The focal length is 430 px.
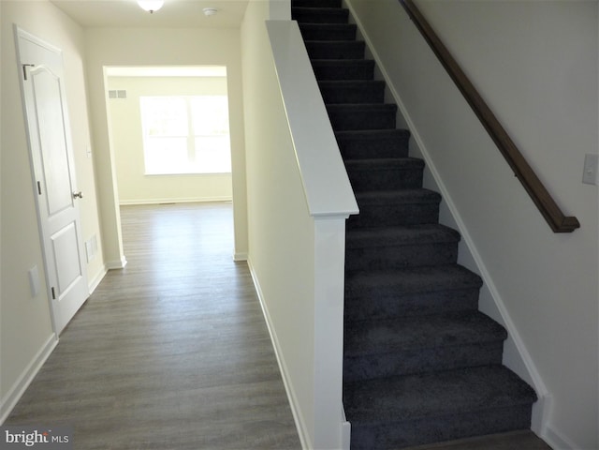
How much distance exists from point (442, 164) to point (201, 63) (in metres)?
2.78

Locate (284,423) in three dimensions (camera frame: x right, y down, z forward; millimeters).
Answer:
(-76, 976, 2117)

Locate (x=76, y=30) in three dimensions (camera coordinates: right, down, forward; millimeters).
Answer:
(-1967, -1712, 3783)

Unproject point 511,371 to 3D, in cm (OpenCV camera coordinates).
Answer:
(103, 71, 208)

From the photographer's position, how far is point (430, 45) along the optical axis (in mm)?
2506

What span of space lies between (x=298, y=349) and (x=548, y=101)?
1539 millimetres

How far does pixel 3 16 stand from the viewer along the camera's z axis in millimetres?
2414

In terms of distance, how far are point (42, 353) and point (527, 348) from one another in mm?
2777

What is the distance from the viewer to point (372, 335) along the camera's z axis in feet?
6.91

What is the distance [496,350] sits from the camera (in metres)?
2.13

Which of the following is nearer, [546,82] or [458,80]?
[546,82]

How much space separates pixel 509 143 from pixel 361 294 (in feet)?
3.27

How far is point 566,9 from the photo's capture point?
1.66m

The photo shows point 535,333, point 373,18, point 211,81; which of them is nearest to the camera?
point 535,333

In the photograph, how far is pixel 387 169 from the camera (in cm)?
278

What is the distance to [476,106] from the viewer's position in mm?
2119

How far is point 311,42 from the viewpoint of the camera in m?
3.43

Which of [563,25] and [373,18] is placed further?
[373,18]

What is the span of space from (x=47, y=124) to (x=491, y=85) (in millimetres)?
2832

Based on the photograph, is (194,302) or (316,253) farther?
(194,302)

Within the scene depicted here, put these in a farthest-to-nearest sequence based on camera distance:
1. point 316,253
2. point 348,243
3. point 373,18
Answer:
point 373,18
point 348,243
point 316,253

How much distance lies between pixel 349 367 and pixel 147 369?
4.33 ft

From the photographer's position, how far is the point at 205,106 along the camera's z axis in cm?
830
